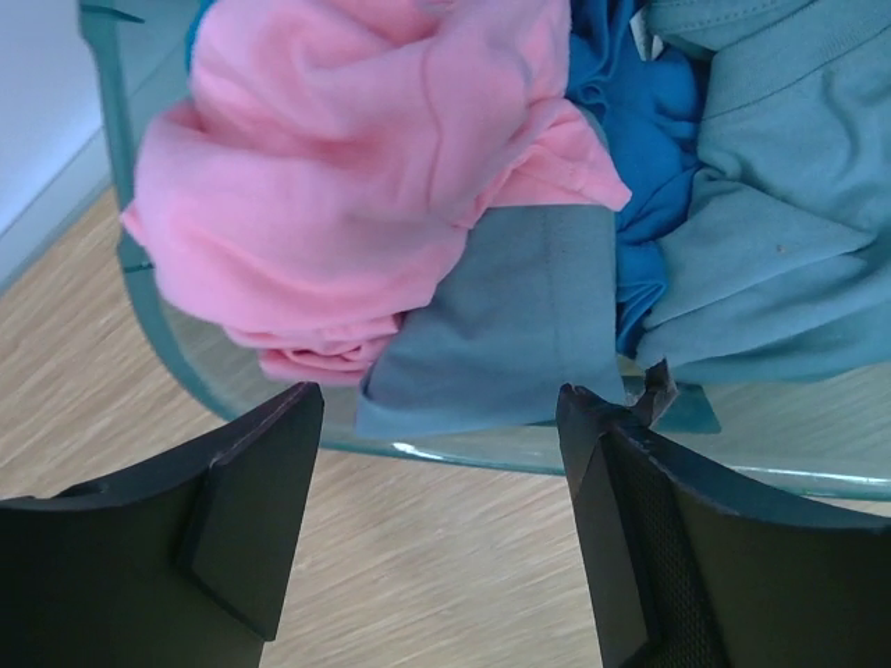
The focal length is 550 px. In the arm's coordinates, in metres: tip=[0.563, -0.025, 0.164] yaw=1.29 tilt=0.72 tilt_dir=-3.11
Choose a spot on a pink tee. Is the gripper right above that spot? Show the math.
Pink tee: at (348, 167)
Going straight down, the gripper lands at: (486, 347)
Gap right in the image ≈ -0.045 m
Gap up in the image ≈ 0.066 m
Image right, in the arm's axes = (cos(yaw), sin(yaw)) = (cos(1.29), sin(1.29)) = (0.277, 0.961)
Image up, in the arm's axes = (-sin(yaw), cos(yaw)) = (-0.961, 0.277)
Move = gap right × image right + gap up × image up = -0.045 × (0.277, 0.961) + 0.066 × (-0.961, 0.277) = (-0.076, -0.025) m
Goal = tip + move = (0.563, -0.025) + (-0.076, -0.025) = (0.487, -0.050) m
Length of the move = √((-0.076)² + (-0.025)²) = 0.080 m
Lined up (within 0.02 m)? 0.080 ≥ 0.02, so no
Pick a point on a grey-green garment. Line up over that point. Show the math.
Grey-green garment: at (515, 320)
Going straight down, the gripper lands at: (486, 347)
Gap right in the image ≈ 0.011 m
Gap up in the image ≈ 0.010 m
Image right, in the arm's axes = (cos(yaw), sin(yaw)) = (cos(1.29), sin(1.29)) = (0.277, 0.961)
Image up, in the arm's axes = (-sin(yaw), cos(yaw)) = (-0.961, 0.277)
Move = gap right × image right + gap up × image up = 0.011 × (0.277, 0.961) + 0.010 × (-0.961, 0.277) = (-0.007, 0.013) m
Goal = tip + move = (0.563, -0.025) + (-0.007, 0.013) = (0.556, -0.012) m
Length of the move = √((-0.007)² + 0.013²) = 0.015 m
Lined up before the move (within 0.02 m)? 0.015 < 0.02, so yes
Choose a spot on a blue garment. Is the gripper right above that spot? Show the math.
Blue garment: at (655, 139)
Going straight down, the gripper lands at: (486, 347)
Gap right in the image ≈ 0.058 m
Gap up in the image ≈ 0.077 m
Image right, in the arm's axes = (cos(yaw), sin(yaw)) = (cos(1.29), sin(1.29)) = (0.277, 0.961)
Image up, in the arm's axes = (-sin(yaw), cos(yaw)) = (-0.961, 0.277)
Move = gap right × image right + gap up × image up = 0.058 × (0.277, 0.961) + 0.077 × (-0.961, 0.277) = (-0.058, 0.077) m
Goal = tip + move = (0.563, -0.025) + (-0.058, 0.077) = (0.505, 0.052) m
Length of the move = √((-0.058)² + 0.077²) = 0.096 m
Lined up (within 0.02 m)? 0.096 ≥ 0.02, so no
